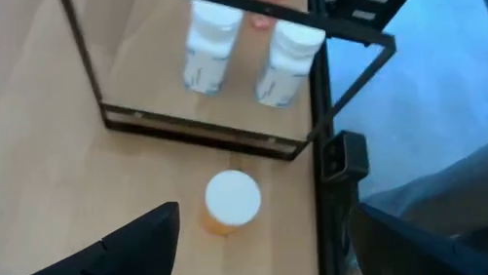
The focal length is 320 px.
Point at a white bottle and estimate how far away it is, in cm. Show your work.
Location: (297, 40)
Edge pixels: (266, 58), (308, 72)
Size in the image = √((308 − 266)² + (72 − 58)²) = 44 px
True size ≈ 3.7 cm
Depth = focal length × true size / size in the image = 320 × 3.7 / 44 = 26.9 cm
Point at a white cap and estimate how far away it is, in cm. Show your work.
Location: (233, 189)
Edge pixels: (212, 178), (252, 218)
Size in the image = √((252 − 212)² + (218 − 178)²) = 57 px
True size ≈ 4.5 cm
Depth = focal length × true size / size in the image = 320 × 4.5 / 57 = 25.3 cm
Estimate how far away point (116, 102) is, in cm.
28.7
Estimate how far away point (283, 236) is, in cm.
31.9
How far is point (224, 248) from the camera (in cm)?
30.2
